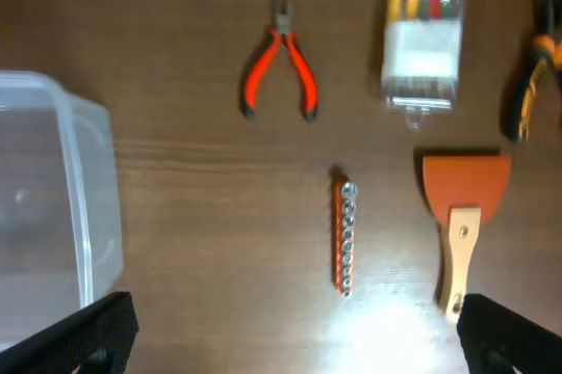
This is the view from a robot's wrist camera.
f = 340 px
Question: In the frame, are the jaws right or left of the orange-and-black pliers at 281,35?
Answer: right

Question: In the photo, do the fingertips sit to the right or to the left of the wooden handle at 461,234?
Answer: left

Question: Is the straight-line separation between the orange scraper at 466,180 and the gripper's fingertips more than 20 cm? (Y/N)
Answer: Y

